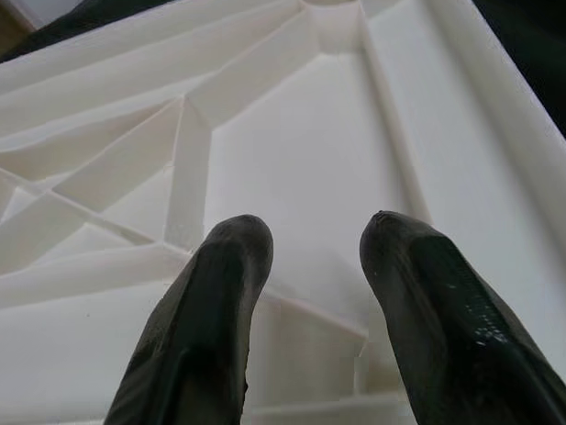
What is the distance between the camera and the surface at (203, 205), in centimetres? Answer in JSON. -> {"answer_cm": 16.8}
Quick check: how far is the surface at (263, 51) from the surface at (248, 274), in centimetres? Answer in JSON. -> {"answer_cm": 15.0}
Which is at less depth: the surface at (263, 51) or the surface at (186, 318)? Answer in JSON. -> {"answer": "surface at (186, 318)"}
